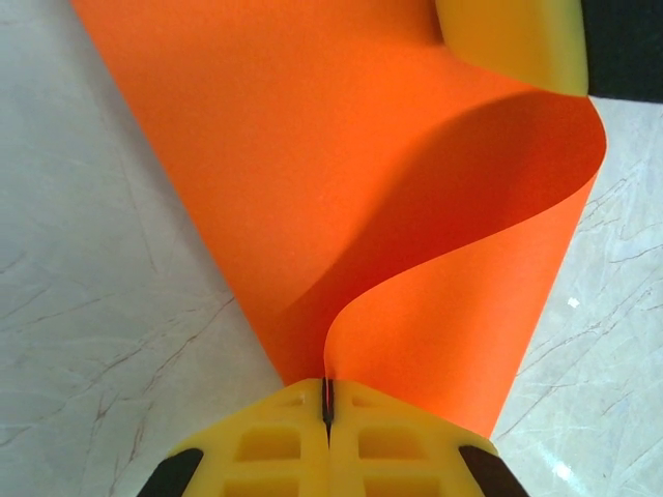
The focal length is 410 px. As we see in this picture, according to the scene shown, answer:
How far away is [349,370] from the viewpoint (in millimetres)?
97

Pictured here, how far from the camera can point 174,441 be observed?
88 mm

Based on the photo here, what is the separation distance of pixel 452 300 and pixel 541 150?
4.6 centimetres

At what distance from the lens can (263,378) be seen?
9.3 cm

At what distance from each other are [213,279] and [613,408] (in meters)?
0.16

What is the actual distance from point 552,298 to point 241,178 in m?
0.10

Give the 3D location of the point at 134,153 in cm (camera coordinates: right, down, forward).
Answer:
(-3.4, -1.7, 7.3)

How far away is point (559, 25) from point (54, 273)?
0.09 meters

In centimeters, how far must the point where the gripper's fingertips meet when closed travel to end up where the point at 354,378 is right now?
0.9

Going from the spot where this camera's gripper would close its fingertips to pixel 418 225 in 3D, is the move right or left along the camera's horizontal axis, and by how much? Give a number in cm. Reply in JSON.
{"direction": "right", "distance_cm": 2.1}

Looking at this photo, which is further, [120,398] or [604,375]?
[604,375]

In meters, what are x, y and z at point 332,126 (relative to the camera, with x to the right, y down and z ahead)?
(0.001, -0.026, 0.084)

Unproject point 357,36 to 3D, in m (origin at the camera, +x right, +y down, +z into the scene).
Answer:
(0.007, -0.043, 0.082)

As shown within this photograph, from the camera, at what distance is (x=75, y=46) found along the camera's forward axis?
0.07 m

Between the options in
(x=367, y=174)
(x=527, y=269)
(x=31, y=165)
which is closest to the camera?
(x=31, y=165)

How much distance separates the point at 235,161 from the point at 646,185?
0.440ft

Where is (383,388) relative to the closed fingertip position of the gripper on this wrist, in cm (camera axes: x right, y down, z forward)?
(1.4, 0.0, 0.9)

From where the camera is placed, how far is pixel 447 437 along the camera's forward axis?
2.56 inches

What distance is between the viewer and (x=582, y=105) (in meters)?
0.11

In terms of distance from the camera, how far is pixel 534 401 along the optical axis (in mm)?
134

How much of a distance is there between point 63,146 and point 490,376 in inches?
4.73

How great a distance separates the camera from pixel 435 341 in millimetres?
107

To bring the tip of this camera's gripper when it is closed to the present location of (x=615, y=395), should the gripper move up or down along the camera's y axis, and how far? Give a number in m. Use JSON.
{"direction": "down", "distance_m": 0.020}

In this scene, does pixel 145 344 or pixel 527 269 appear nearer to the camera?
pixel 145 344

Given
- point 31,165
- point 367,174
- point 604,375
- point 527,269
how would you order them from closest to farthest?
point 31,165, point 367,174, point 527,269, point 604,375

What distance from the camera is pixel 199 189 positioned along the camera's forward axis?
0.256ft

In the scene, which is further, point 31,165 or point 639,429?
point 639,429
